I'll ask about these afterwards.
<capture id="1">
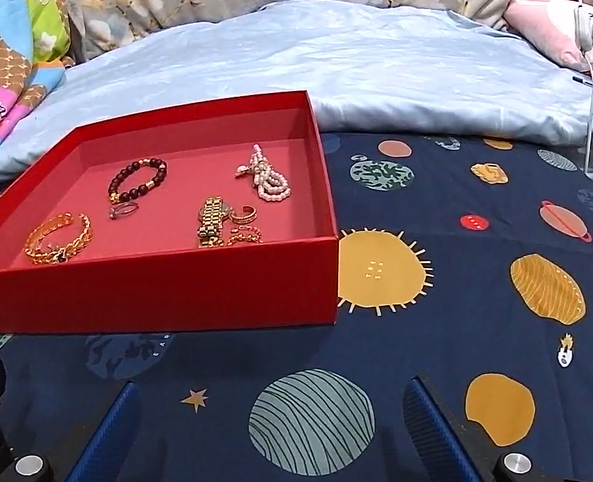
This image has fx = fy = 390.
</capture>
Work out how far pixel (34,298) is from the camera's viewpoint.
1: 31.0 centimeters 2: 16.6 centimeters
2
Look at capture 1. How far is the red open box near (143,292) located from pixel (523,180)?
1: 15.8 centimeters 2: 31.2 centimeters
2
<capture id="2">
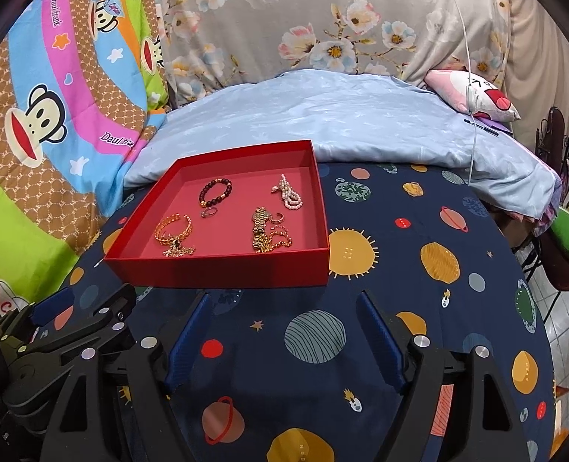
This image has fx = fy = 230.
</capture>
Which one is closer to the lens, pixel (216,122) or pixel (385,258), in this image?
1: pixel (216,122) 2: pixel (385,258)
2
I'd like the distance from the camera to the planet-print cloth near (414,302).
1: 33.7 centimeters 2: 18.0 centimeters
2
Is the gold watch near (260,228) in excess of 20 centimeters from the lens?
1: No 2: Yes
2
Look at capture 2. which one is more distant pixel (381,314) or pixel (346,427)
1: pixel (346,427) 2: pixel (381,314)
1
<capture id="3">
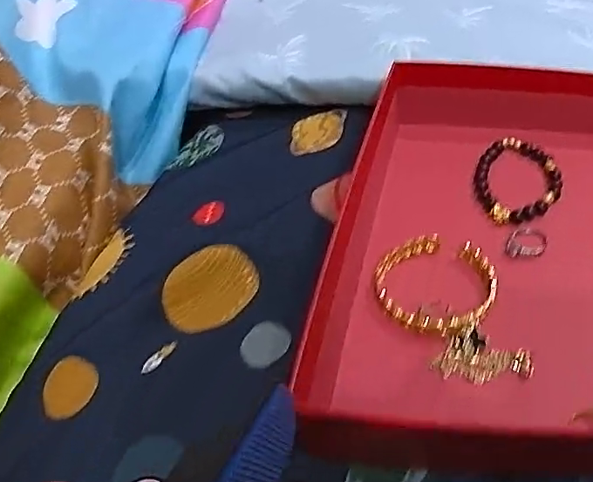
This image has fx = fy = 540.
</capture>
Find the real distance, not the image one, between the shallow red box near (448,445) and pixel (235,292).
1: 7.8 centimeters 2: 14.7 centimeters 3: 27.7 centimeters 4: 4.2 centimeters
2
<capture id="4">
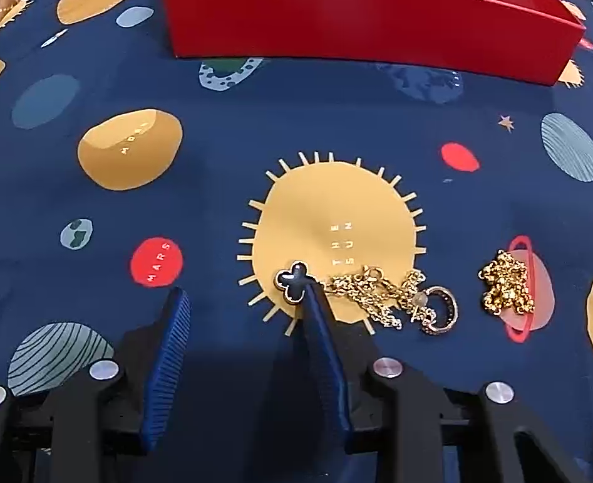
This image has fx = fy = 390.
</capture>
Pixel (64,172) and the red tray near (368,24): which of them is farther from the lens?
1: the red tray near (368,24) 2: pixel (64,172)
1
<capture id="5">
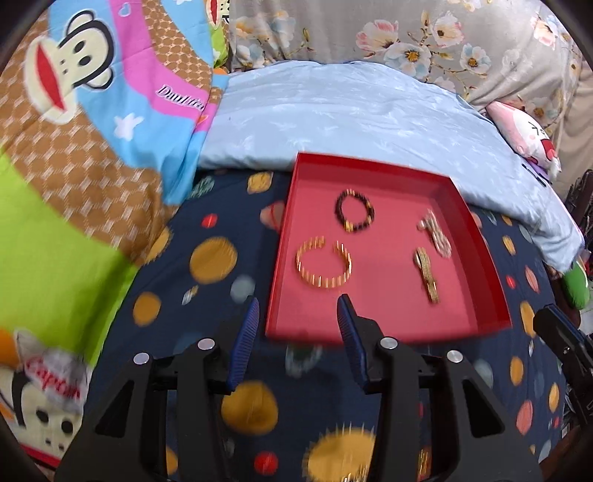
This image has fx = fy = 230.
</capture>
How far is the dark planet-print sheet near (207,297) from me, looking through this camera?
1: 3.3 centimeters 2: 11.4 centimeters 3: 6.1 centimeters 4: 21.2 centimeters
4
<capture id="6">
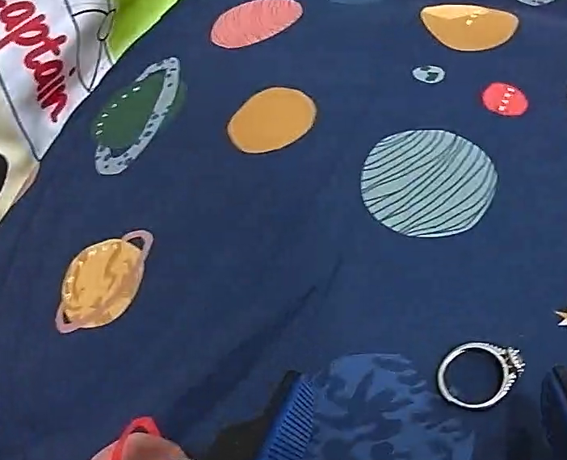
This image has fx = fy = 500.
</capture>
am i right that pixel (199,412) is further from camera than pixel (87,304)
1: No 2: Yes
1
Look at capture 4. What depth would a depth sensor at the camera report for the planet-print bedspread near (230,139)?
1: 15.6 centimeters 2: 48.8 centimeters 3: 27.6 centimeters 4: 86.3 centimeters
1
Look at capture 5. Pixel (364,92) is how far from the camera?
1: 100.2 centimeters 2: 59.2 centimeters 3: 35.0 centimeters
2
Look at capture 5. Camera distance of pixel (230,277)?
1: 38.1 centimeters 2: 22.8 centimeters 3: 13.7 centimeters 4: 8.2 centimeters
2
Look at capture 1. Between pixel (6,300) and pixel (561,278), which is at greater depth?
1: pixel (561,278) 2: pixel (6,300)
1
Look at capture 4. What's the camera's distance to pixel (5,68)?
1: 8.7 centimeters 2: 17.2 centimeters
2
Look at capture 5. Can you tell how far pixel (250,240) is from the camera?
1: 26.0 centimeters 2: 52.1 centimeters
1
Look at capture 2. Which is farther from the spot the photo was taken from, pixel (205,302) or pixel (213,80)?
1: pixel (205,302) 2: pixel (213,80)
2
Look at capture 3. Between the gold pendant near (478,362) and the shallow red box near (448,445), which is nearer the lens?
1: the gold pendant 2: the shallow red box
2
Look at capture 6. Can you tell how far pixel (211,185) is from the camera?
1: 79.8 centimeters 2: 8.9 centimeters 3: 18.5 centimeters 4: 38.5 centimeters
3
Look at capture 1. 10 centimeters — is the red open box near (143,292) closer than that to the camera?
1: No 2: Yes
1
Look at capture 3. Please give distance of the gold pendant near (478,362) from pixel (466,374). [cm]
0.9 centimeters
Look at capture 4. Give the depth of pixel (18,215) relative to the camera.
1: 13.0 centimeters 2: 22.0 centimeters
1
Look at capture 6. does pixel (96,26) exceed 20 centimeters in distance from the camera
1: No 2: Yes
2
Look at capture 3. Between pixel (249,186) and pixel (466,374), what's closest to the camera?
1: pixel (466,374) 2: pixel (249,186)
1
